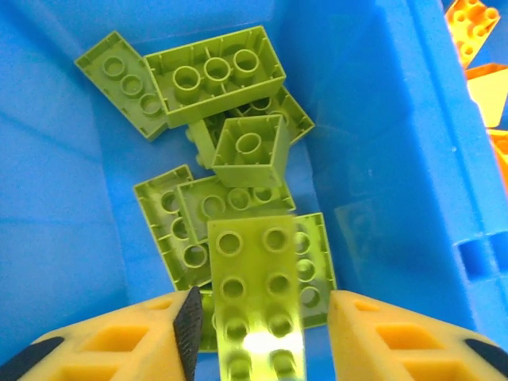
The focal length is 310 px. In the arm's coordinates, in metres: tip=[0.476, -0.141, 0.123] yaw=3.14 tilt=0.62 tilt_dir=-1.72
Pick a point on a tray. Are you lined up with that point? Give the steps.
Tray: at (381, 159)
Where the gripper would land if lowered straight down: (262, 308)
Gap right in the image: about 0.046 m
Gap up in the image: about 0.050 m
Image right, in the arm's axes = (cos(yaw), sin(yaw)) = (cos(3.14), sin(3.14)) = (-1.000, 0.002)
Image up, in the arm's axes = (-sin(yaw), cos(yaw)) = (-0.002, -1.000)
Move = gap right * image right + gap up * image up = 0.046 * (-1.000, 0.002) + 0.050 * (-0.002, -1.000) = (-0.046, -0.050) m
Goal = tip + move = (0.476, -0.141) + (-0.046, -0.050) = (0.430, -0.191) m
Length of the move = sqrt((-0.046)^2 + (-0.050)^2) = 0.068 m
Lined up (within 0.02 m)? 0.068 >= 0.02, so no
